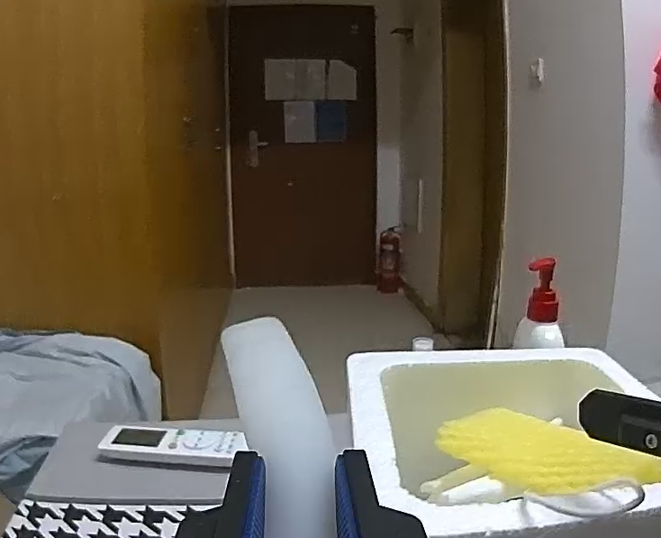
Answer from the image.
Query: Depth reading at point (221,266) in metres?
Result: about 3.18 meters
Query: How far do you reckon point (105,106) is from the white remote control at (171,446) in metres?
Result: about 1.07 meters
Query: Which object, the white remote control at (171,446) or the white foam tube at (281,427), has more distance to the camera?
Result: the white remote control
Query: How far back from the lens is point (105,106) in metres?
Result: about 1.29 meters
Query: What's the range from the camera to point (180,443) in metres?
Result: about 0.50 meters
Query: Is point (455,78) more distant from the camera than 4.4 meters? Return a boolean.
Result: false
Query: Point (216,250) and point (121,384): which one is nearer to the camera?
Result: point (121,384)
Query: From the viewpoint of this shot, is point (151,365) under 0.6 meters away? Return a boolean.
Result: false
